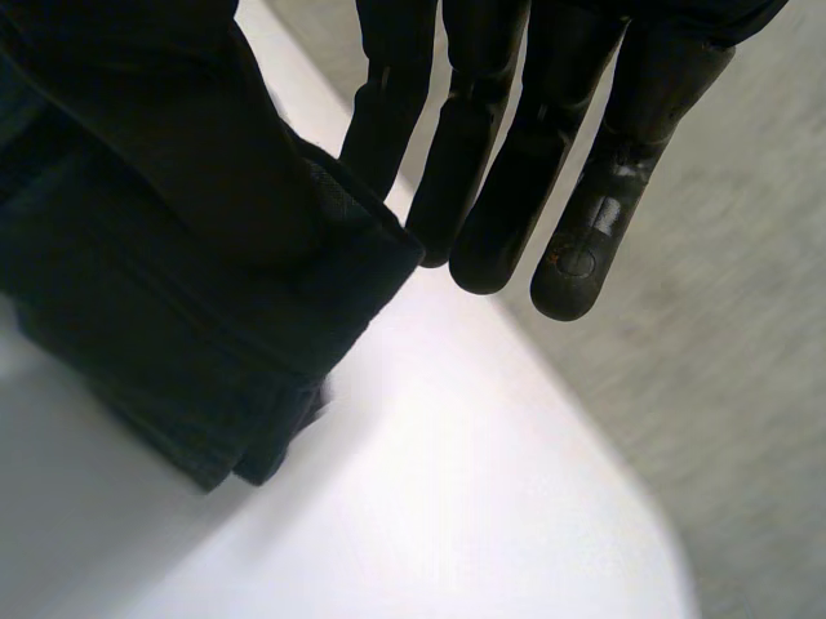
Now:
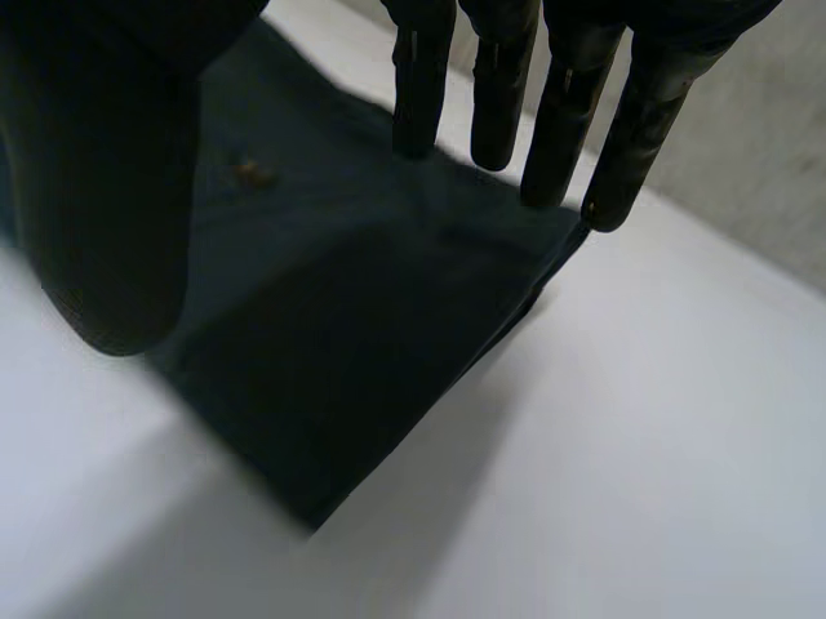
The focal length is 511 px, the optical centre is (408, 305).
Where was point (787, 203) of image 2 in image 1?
[607, 357]
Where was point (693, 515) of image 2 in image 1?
out of view
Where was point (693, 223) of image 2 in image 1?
[528, 350]
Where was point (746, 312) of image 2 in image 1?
[546, 460]
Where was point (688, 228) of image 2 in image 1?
[522, 355]
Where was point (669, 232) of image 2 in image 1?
[503, 357]
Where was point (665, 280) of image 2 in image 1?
[483, 413]
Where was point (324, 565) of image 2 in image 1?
out of view
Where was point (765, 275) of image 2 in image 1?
[573, 418]
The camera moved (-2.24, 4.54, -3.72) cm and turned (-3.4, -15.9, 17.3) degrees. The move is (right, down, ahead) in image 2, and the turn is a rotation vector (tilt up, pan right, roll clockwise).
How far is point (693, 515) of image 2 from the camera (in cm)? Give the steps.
Match in image 1: out of view, so can't triangulate
Depth ~ 26.2 cm
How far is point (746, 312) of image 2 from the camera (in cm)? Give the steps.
Match in image 1: (546, 460)
Lens distortion: small
With the camera's turn undone = (546, 460) rotated by (3.4, 15.9, -17.3) degrees = (752, 370)
Disparity in y = 370 - 312 = 58 px
Pixels from centre = 370 - 305 = 65 px
Depth = (focal length * move down - pixels from centre * move ahead) / disparity = (511 * 4.54 - 65 * (-3.72)) / 58 = (2319.94 - (-241.8)) / 58 = 2561.74 / 58 = 44.2 cm
